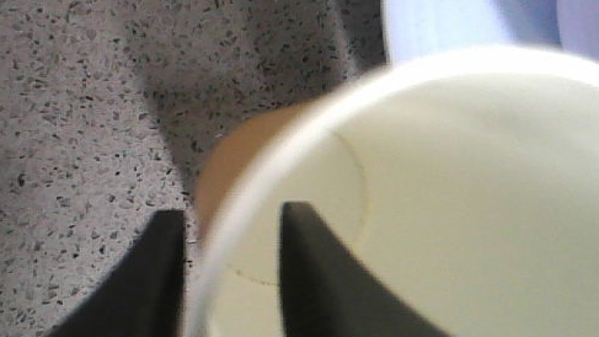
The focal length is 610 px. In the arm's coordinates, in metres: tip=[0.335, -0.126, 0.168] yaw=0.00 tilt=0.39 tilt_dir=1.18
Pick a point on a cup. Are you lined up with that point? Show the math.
Cup: at (471, 174)
Spot straight below the gripper: (186, 178)
Offset right in the picture ≈ 0.057 m
Offset up in the picture ≈ 0.012 m
Picture right, in the arm's axes = (cos(yaw), sin(yaw)) = (cos(0.00), sin(0.00)) = (1.000, 0.000)
Picture up, in the arm's axes = (-sin(yaw), cos(yaw)) = (0.000, 1.000)
Move = offset right × picture right + offset up × picture up = 0.057 × (1.000, 0.000) + 0.012 × (0.000, 1.000) = (0.057, 0.012) m
New position = tip + move = (0.335, -0.126) + (0.057, 0.012) = (0.392, -0.114) m
Length of the move = √(0.057² + 0.012²) = 0.058 m
Lined up (within 0.02 m)? 0.058 ≥ 0.02, so no
